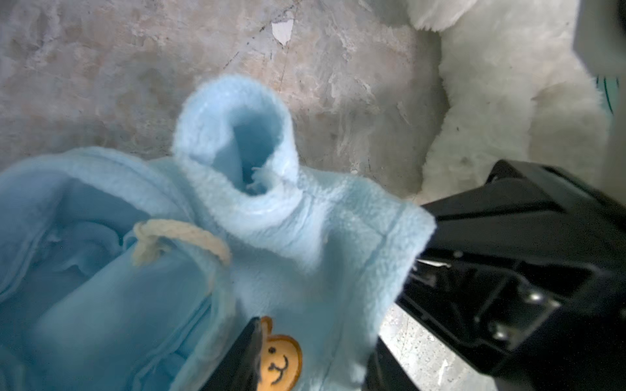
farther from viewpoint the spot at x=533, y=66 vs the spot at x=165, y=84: The spot at x=533, y=66
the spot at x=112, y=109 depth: 12.1 centimeters
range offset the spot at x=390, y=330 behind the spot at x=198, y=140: 12.1 centimeters
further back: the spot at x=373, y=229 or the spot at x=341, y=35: The spot at x=341, y=35
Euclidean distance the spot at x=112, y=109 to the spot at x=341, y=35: 16.7 centimeters
